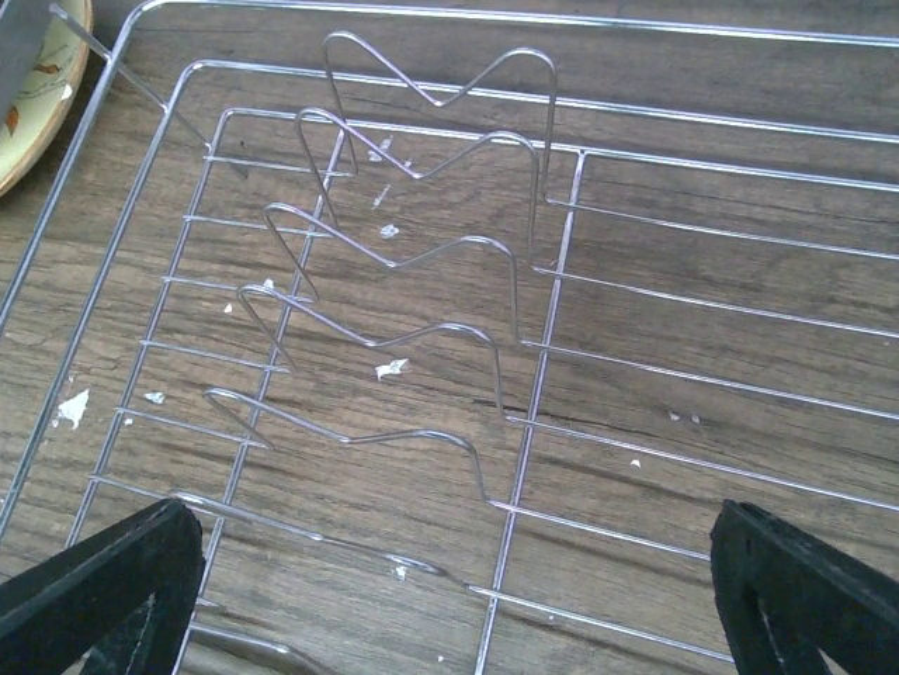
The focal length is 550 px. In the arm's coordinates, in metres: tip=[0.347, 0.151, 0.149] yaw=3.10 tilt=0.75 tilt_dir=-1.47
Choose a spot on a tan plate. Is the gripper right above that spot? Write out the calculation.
Tan plate: pixel (42, 104)
Going straight down, the gripper lands at: (498, 521)
Offset right in the image ≈ -0.226 m
Offset up in the image ≈ 0.199 m
Image right, in the arm's axes = (cos(yaw), sin(yaw)) = (cos(3.10), sin(3.10)) = (-0.999, 0.042)
Image up, in the arm's axes = (-sin(yaw), cos(yaw)) = (-0.042, -0.999)
Move = offset right × image right + offset up × image up = -0.226 × (-0.999, 0.042) + 0.199 × (-0.042, -0.999) = (0.217, -0.208) m
Goal = tip + move = (0.347, 0.151) + (0.217, -0.208) = (0.564, -0.057) m
Distance to move = √(0.217² + (-0.208)²) = 0.301 m
Lined up (within 0.02 m)? 0.301 ≥ 0.02, so no
